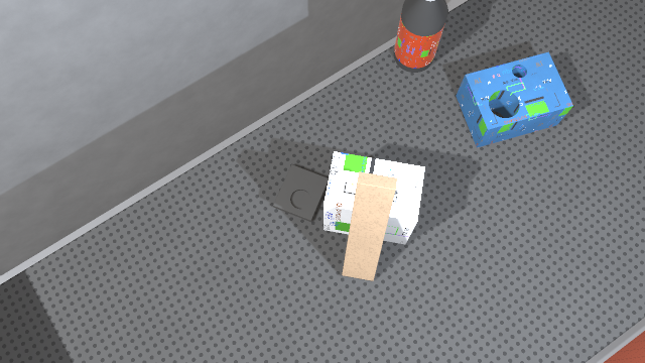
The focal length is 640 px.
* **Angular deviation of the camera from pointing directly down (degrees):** 19°
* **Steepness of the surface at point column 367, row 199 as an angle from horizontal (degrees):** 70°
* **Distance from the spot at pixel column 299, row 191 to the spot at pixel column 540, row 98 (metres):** 0.381 m
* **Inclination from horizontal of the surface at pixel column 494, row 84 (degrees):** 0°
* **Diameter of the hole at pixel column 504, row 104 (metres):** 0.045 m
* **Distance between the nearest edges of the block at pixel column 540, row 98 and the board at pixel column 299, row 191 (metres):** 0.235 m
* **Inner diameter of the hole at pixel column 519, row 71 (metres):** 0.022 m
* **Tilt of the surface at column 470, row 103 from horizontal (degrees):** 90°
